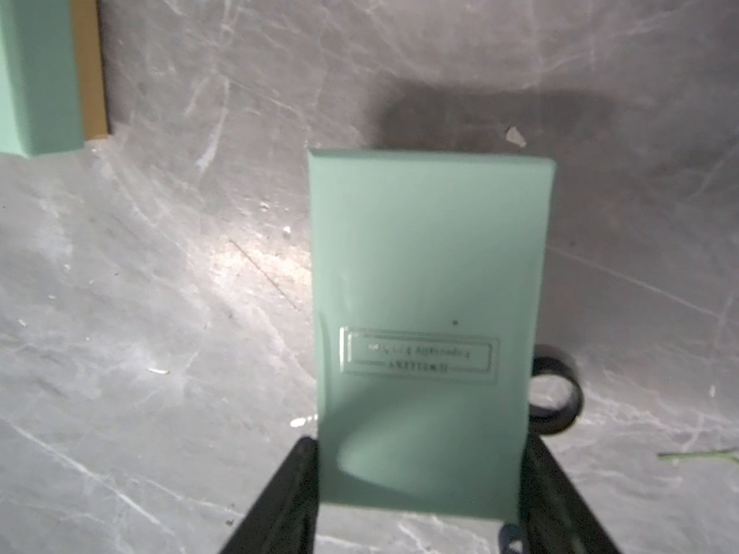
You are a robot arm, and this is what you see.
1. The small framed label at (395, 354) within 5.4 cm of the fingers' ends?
yes
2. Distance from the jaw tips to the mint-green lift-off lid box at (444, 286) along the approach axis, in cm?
Approximately 0.5 cm.
